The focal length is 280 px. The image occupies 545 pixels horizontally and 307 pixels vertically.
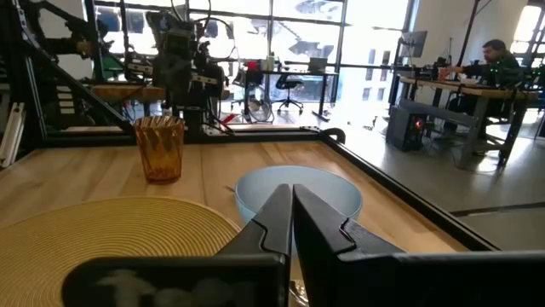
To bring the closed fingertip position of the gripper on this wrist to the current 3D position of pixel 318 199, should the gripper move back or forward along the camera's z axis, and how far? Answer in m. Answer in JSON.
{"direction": "back", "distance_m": 0.019}

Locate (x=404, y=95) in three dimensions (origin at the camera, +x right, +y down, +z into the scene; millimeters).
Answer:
(1788, -741, 3675)

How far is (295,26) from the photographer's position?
420.2 centimetres

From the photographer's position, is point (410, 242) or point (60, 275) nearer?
point (60, 275)

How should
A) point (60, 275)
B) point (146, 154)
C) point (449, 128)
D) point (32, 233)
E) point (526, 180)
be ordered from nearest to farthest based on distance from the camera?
1. point (60, 275)
2. point (32, 233)
3. point (146, 154)
4. point (526, 180)
5. point (449, 128)

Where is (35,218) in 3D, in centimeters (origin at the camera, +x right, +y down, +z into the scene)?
(-33.2, 9.4, 39.1)

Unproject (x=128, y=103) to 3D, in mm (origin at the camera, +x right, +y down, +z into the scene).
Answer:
(-936, -319, 1833)

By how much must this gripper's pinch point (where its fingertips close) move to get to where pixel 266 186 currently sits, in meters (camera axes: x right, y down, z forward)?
(-0.017, 0.036, 0.333)

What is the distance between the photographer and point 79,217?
399mm

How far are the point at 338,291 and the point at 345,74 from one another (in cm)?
484.1

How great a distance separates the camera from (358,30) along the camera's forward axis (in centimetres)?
433.3

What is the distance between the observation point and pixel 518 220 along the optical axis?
198.5 cm

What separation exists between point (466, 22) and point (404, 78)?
1.12 metres

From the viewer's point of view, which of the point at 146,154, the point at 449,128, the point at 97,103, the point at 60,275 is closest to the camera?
the point at 60,275

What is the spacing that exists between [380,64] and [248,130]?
4.37m

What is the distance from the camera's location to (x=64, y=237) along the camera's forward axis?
1.168ft

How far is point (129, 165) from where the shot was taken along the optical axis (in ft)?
1.91

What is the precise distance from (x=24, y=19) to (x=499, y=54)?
3733 millimetres

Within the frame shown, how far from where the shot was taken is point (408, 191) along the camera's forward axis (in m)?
0.51

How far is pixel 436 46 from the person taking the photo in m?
3.73

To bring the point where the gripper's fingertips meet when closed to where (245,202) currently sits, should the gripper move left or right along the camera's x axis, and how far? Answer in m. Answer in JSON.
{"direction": "left", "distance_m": 0.045}

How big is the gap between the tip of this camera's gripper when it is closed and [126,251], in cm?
31.3

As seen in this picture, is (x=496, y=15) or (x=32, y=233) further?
(x=496, y=15)

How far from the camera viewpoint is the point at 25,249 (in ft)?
1.09

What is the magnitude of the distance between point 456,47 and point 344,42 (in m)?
1.52

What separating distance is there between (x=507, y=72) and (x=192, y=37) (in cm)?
329.8

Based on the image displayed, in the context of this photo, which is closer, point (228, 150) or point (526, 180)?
point (228, 150)
